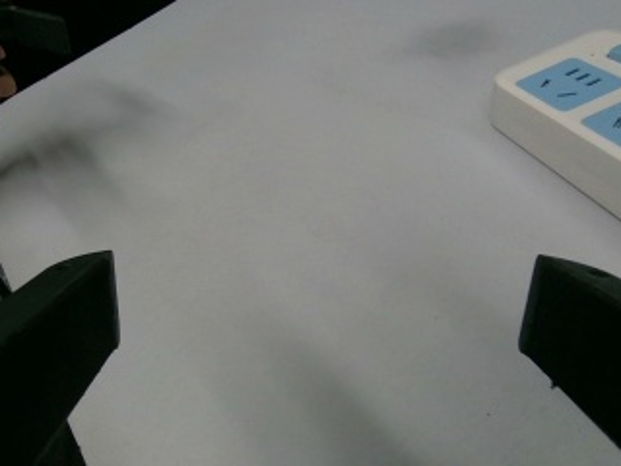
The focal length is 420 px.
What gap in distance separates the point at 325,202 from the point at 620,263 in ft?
0.444

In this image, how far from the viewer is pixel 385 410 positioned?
16.4 cm

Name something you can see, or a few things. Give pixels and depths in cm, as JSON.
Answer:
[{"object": "power strip", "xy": [610, 125], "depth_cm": 19.0}]

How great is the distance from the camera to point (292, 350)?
188 mm

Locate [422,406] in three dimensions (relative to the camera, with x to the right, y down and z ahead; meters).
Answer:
(0.041, 0.065, 0.161)

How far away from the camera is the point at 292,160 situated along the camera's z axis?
0.274 meters

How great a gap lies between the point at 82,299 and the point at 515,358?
0.153 m

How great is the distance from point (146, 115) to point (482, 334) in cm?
32.3

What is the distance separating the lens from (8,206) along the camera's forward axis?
1.071ft

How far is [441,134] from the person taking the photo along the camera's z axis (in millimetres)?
254

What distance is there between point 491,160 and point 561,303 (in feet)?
0.536

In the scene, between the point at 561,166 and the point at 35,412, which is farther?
the point at 561,166

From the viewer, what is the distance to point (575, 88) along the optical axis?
0.210 meters

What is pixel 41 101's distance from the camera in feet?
1.475

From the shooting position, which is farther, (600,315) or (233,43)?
(233,43)

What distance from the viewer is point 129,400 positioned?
0.191 m

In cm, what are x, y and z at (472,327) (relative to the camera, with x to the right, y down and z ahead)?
(6.5, 3.8, 17.6)
